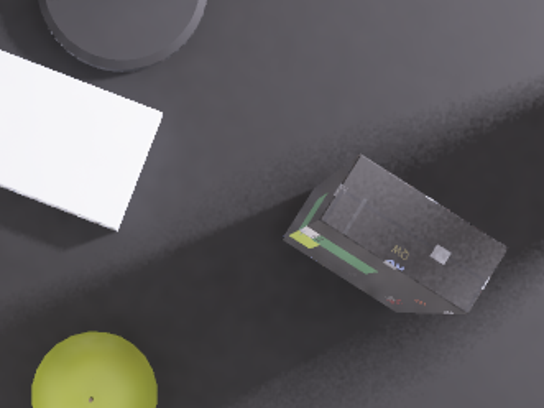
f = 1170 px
Q1. Find the depth of the spot at pixel column 35, row 99.
1: 0.34m
2: 0.73m
3: 0.50m
A1. 2

Q2. Find the depth of the spot at pixel column 308, row 239.
1: 0.14m
2: 0.06m
3: 0.31m
4: 0.68m
A2. 4

Q3. Find the depth of the box near column 395, row 241.
1: 0.59m
2: 0.18m
3: 0.33m
A3. 1

Q4. Find the depth of the spot at pixel column 382, row 295.
1: 0.72m
2: 1.26m
A4. 1

Q5. Find the depth of the spot at pixel column 18, row 97.
1: 0.73m
2: 1.44m
A5. 1

